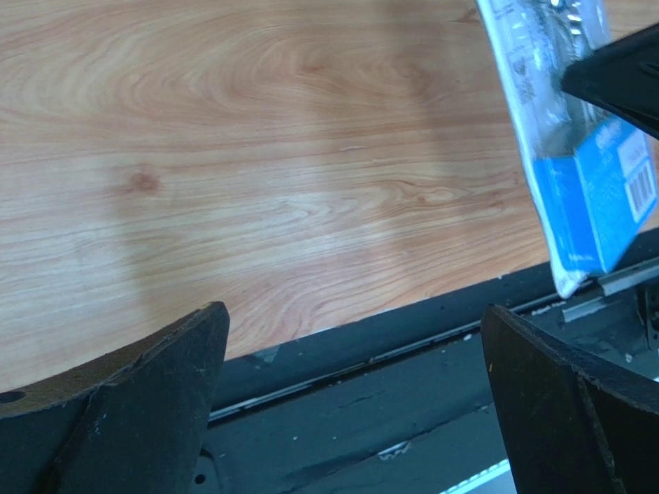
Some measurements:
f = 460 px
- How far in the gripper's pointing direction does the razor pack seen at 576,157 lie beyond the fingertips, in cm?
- 8.7 cm.
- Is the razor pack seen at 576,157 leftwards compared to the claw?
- No.
